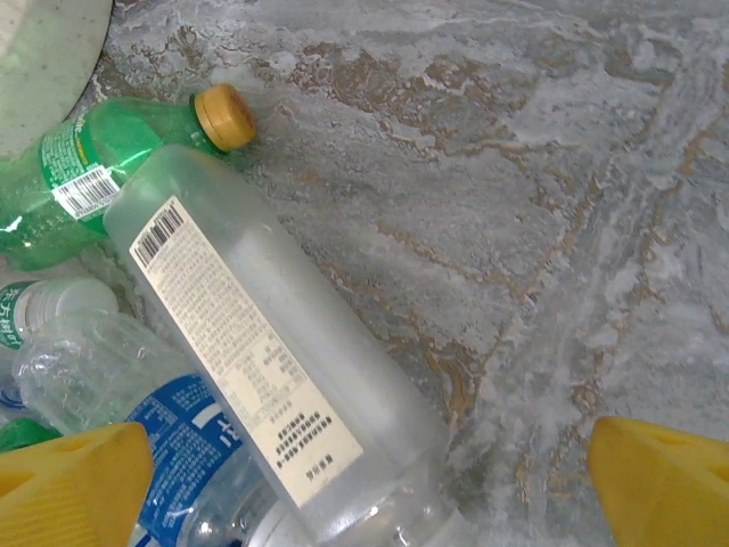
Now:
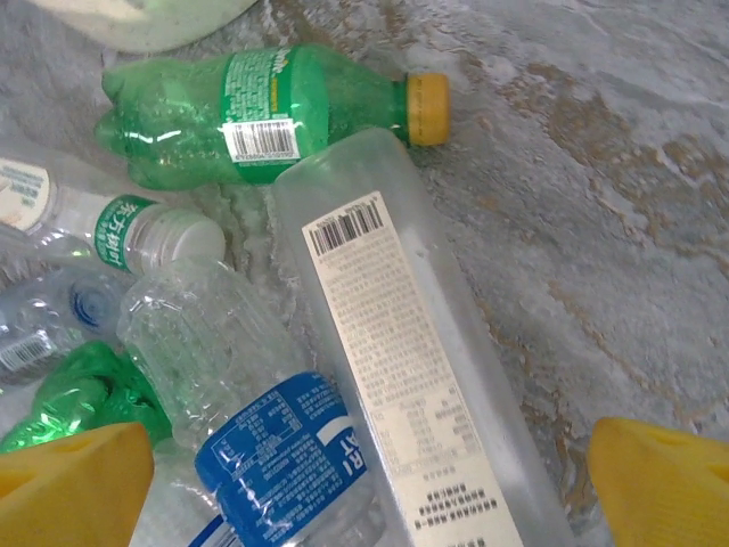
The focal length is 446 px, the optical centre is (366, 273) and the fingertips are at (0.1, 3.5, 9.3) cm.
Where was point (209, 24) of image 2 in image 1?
[52, 117]
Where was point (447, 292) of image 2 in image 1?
[253, 256]
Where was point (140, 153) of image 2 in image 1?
[8, 243]
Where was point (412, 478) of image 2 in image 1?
[263, 424]
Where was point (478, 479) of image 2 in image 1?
[311, 403]
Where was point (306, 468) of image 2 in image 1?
[185, 452]
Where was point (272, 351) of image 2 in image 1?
[149, 366]
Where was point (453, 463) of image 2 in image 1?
[289, 398]
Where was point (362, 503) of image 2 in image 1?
[251, 468]
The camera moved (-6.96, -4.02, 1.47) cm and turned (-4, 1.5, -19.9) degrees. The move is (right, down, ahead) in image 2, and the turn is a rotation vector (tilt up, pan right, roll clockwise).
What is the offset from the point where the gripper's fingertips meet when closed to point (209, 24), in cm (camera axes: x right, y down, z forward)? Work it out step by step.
In image 1: (52, 117)
Lens distortion: small
Without the rotation = (52, 117) rotated by (4, -1.5, 19.9) degrees = (104, -28)
Disparity in x = 104 - 209 = -105 px
Pixels from centre = 104 - 366 = -262 px
Depth = (focal length × move right - pixels from centre × move ahead) / disparity = (446 × (-6.96) - (-262) × 1.47) / (-105) = (-3104.16 - (-385.14)) / (-105) = -2719.02 / (-105) = 25.9 cm
Right of the camera ≈ -9.2 cm
Down from the camera ≈ -14.7 cm
Offset = (right, down, depth) - fingertips = (-9.2, -14.7, 25.9) - (0.1, 3.5, 9.3) = (-9.3, -18.2, 16.6) cm
Would closing now pinch that exact spot? no
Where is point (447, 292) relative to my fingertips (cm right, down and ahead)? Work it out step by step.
In image 1: (253, 256)
Lens distortion: small
Without the rotation = (253, 256) rotated by (4, -1.5, 19.9) degrees = (258, 185)
Disparity in x = 258 - 447 = -189 px
Pixels from centre = 258 - 366 = -108 px
Depth = (focal length × move right - pixels from centre × move ahead) / disparity = (446 × (-6.96) - (-108) × 1.47) / (-189) = (-3104.16 - (-158.76)) / (-189) = -2945.4 / (-189) = 15.6 cm
Right of the camera = (x - centre x) × depth / focal length = (447 - 366) × 15.6 / 446 = 2.8 cm
Down from the camera = (y - centre y) × depth / focal length = (292 - 273) × 15.6 / 446 = 0.7 cm
Offset = (right, down, depth) - fingertips = (2.8, 0.7, 15.6) - (0.1, 3.5, 9.3) = (2.7, -2.8, 6.3) cm
Would closing now pinch that exact spot? no
